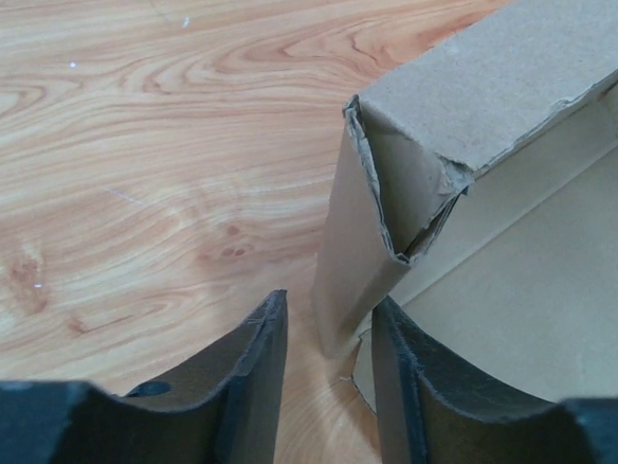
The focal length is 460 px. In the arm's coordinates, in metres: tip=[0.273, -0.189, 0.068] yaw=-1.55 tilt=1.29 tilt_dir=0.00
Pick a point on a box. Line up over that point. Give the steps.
Box: pixel (562, 238)
Spot straight below the gripper: (327, 301)
Gap right in the picture ≈ 0.119 m
Gap up in the picture ≈ 0.050 m
Picture right, in the arm's axes = (cos(yaw), sin(yaw)) = (cos(-1.55), sin(-1.55)) = (0.021, -1.000)
Picture up, in the arm's axes = (-sin(yaw), cos(yaw)) = (1.000, 0.021)
Move = gap right × picture right + gap up × picture up = 0.119 × (0.021, -1.000) + 0.050 × (1.000, 0.021) = (0.052, -0.118) m
Goal = tip + move = (0.273, -0.189) + (0.052, -0.118) = (0.325, -0.307) m
Distance to move = √(0.052² + (-0.118)²) = 0.129 m
Already lined up (within 0.02 m)? 0.129 ≥ 0.02, so no
